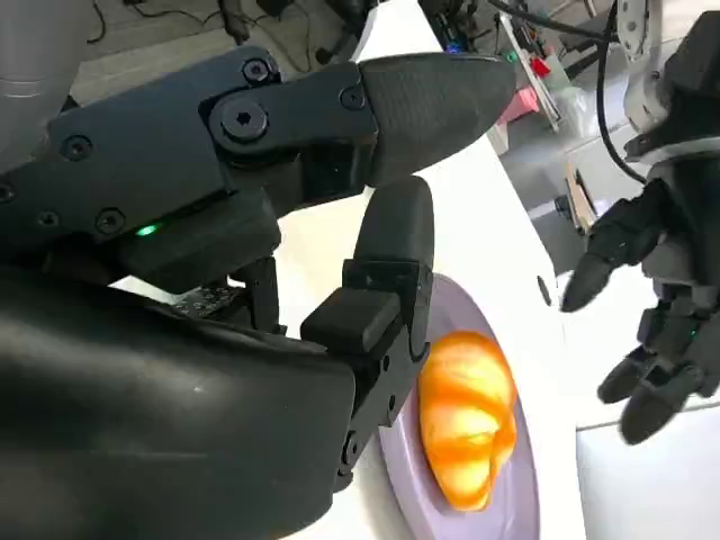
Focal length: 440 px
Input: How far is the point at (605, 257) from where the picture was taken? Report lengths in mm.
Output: 240 mm
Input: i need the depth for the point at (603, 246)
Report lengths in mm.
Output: 241 mm
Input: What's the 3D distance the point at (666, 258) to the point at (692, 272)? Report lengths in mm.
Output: 18 mm
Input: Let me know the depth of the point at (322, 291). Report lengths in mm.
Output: 262 mm
